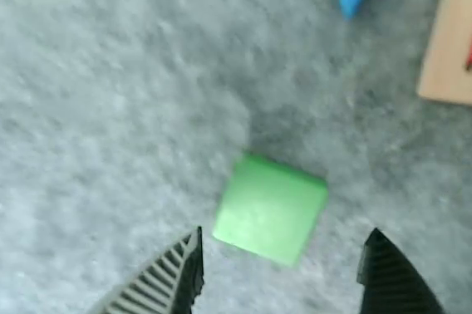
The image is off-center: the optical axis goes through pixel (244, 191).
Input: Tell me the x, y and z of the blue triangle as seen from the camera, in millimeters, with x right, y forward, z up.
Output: (32, 116, 56)
